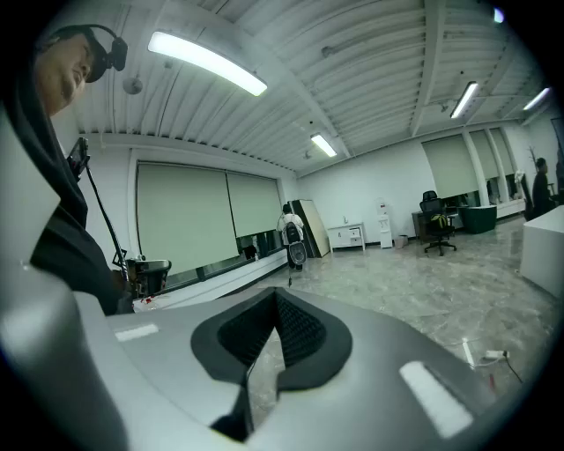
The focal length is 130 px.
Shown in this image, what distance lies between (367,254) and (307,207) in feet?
7.352

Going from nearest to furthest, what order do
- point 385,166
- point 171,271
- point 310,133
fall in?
point 171,271 < point 310,133 < point 385,166

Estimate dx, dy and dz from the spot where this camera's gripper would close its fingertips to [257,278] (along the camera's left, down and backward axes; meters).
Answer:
(0.478, 1.211, -2.726)

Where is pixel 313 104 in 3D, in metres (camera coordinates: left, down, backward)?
(-0.499, -1.744, -1.555)

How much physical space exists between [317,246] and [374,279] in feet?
6.809

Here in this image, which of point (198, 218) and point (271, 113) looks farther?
point (198, 218)

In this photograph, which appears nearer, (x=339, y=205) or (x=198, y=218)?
(x=198, y=218)

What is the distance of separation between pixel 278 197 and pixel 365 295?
3555 millimetres

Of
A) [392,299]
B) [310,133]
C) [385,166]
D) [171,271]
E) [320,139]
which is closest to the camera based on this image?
[392,299]

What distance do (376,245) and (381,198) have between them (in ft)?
4.726

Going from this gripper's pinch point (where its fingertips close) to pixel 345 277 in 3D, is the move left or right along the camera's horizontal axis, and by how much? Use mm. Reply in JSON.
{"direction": "right", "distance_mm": 1206}

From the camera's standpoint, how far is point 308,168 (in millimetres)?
4514

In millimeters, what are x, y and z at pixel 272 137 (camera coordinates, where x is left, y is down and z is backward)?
(143, -1808, -2568)

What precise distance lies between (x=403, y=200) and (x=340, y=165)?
7.243 feet

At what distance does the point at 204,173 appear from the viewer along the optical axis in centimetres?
252.5

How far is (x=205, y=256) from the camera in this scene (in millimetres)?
2314

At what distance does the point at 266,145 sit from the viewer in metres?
2.829

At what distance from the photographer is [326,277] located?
2382 mm

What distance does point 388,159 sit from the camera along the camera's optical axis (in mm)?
3050

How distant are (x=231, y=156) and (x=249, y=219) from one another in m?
1.567

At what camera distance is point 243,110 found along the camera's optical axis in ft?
5.525

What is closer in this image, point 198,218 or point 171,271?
point 171,271

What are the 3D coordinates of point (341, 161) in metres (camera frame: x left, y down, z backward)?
(-2.051, -2.013, -3.956)

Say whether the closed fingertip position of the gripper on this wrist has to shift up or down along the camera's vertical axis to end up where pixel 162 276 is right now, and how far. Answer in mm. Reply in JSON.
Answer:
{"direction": "down", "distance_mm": 114}

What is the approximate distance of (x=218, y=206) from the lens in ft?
8.775

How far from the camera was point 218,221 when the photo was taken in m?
2.640

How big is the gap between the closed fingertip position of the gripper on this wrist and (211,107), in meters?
2.423
